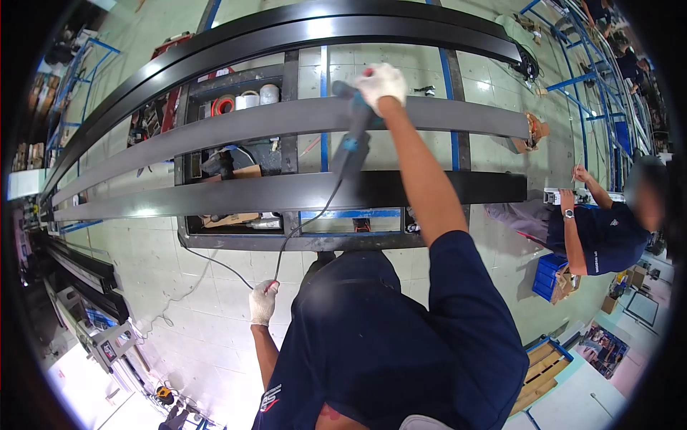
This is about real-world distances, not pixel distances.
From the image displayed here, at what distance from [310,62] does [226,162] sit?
1046 mm

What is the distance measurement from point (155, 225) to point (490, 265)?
291.2cm

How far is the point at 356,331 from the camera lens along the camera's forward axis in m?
0.280

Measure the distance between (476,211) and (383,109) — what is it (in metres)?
1.390

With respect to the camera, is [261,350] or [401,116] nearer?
[401,116]

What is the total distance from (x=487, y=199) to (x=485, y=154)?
109.0cm

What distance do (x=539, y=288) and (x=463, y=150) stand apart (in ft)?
6.710

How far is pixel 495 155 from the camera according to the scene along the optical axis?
55.44 inches

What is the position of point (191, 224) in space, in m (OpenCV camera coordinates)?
(-0.602, 0.058, 0.707)

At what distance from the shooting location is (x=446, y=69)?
0.631m

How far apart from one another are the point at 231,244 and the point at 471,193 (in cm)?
80.8

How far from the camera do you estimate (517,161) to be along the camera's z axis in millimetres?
1416

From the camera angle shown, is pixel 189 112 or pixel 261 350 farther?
pixel 189 112

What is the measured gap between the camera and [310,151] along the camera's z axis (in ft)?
4.518

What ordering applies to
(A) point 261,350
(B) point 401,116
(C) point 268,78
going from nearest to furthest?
(B) point 401,116, (A) point 261,350, (C) point 268,78

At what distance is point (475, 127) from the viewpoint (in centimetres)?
64.2

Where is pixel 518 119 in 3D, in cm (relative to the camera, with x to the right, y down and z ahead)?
(65.8, -34.3, 59.0)

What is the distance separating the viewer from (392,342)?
9.14 inches

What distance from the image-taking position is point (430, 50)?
1262 millimetres

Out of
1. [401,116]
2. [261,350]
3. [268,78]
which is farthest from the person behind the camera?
[268,78]

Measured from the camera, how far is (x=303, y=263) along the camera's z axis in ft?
4.905

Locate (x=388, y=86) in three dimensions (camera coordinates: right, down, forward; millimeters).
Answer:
(89, -254, 397)
